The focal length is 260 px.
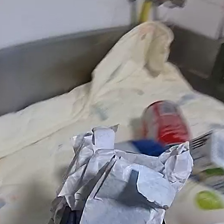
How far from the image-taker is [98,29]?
0.534 metres

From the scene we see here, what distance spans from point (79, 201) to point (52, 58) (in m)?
0.354

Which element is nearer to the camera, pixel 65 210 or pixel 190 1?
pixel 65 210

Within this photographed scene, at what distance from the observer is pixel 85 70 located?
522mm

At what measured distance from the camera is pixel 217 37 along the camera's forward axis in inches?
30.10

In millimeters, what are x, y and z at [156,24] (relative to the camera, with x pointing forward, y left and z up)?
(570, -98, 200)

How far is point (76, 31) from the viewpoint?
48.3 cm

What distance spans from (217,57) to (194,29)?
4.49 inches

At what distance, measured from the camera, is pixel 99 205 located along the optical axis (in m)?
0.101

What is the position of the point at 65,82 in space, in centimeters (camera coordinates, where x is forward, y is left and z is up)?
(48.3, 8.5, 5.5)

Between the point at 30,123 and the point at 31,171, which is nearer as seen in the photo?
the point at 31,171

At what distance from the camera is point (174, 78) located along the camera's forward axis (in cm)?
65.0

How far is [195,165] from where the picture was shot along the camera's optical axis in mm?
274

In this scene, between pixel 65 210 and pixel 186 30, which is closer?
pixel 65 210

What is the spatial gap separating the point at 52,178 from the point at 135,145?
10.9cm

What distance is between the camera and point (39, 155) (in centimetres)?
34.1

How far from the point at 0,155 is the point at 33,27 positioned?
20.3 cm

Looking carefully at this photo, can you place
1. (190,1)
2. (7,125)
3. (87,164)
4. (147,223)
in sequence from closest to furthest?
1. (147,223)
2. (87,164)
3. (7,125)
4. (190,1)

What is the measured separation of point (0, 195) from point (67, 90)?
26.6 cm

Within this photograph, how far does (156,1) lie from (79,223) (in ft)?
1.832

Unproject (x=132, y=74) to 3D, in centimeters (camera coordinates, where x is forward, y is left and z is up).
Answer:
(61.3, -4.7, 8.9)

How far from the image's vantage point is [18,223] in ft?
0.804

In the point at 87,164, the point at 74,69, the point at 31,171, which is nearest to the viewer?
the point at 87,164
